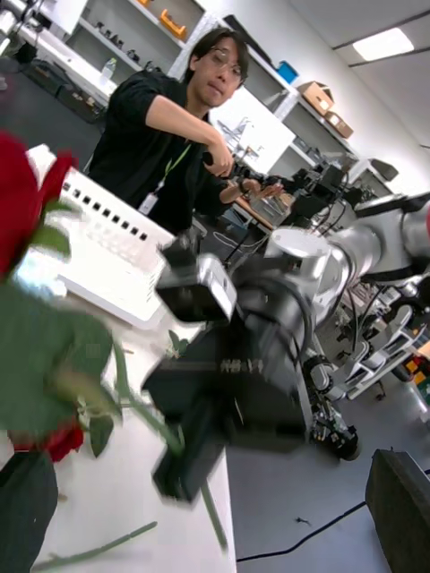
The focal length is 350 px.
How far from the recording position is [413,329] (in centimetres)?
207.1

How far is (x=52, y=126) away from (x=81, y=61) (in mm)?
972

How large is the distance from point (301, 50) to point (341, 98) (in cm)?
85.5

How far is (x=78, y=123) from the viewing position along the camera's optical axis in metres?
4.014

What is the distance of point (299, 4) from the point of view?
4.469m

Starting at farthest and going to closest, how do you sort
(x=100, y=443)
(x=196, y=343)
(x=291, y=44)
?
1. (x=291, y=44)
2. (x=100, y=443)
3. (x=196, y=343)

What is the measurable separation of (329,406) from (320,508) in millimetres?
663

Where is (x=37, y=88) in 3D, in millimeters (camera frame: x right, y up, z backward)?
(-2020, 2289, -3994)

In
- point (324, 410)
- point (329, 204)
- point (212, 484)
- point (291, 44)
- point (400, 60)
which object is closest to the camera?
point (212, 484)

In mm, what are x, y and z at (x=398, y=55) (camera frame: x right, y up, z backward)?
(2054, 2568, -3854)

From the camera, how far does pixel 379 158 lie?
17.139 ft

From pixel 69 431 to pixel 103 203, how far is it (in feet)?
1.820

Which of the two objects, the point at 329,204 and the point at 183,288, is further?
the point at 329,204

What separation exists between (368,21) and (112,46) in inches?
124.40

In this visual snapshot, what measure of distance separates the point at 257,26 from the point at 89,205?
5.205m

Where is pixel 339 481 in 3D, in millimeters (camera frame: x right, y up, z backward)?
(766, -1177, -2102)

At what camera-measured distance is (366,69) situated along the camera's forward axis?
4.542m

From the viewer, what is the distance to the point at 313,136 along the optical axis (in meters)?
5.123

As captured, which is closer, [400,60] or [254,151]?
[254,151]

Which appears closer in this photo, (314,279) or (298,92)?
(314,279)

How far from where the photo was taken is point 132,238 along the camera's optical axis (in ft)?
2.764

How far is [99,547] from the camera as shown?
36.3 cm

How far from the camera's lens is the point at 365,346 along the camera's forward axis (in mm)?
2172
